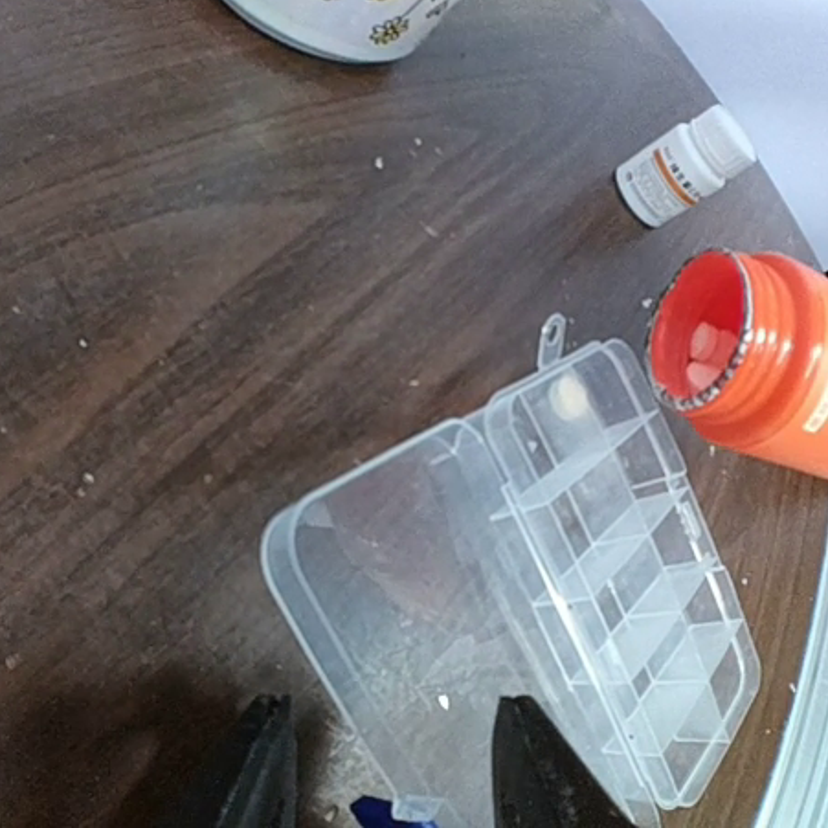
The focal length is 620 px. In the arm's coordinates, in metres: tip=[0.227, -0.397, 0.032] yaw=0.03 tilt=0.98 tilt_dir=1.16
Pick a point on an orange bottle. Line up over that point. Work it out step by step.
Orange bottle: at (783, 368)
Where the gripper would land: (333, 717)
Gap right in the picture ≈ 0.074 m
Gap up in the picture ≈ 0.068 m
Picture right, in the arm's axes = (cos(yaw), sin(yaw)) = (cos(0.03), sin(0.03)) = (1.000, 0.030)
Picture up, in the arm's axes = (-sin(yaw), cos(yaw)) = (-0.030, 1.000)
Move = gap right × picture right + gap up × picture up = 0.074 × (1.000, 0.030) + 0.068 × (-0.030, 1.000) = (0.072, 0.070) m
Target = tip + move = (0.227, -0.397) + (0.072, 0.070) = (0.299, -0.327) m
Length of the move = √(0.072² + 0.070²) = 0.100 m
Lined up before the move (within 0.02 m)? 0.100 ≥ 0.02, so no
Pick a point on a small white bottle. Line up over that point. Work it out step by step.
Small white bottle: at (700, 153)
Where the gripper would land: (333, 717)
Gap right in the picture ≈ 0.131 m
Gap up in the picture ≈ 0.193 m
Picture right, in the arm's axes = (cos(yaw), sin(yaw)) = (cos(0.03), sin(0.03)) = (1.000, 0.030)
Picture up, in the arm's axes = (-sin(yaw), cos(yaw)) = (-0.030, 1.000)
Move = gap right × picture right + gap up × picture up = 0.131 × (1.000, 0.030) + 0.193 × (-0.030, 1.000) = (0.125, 0.197) m
Target = tip + move = (0.227, -0.397) + (0.125, 0.197) = (0.352, -0.200) m
Length of the move = √(0.125² + 0.197²) = 0.233 m
Lined up before the move (within 0.02 m)? 0.233 ≥ 0.02, so no
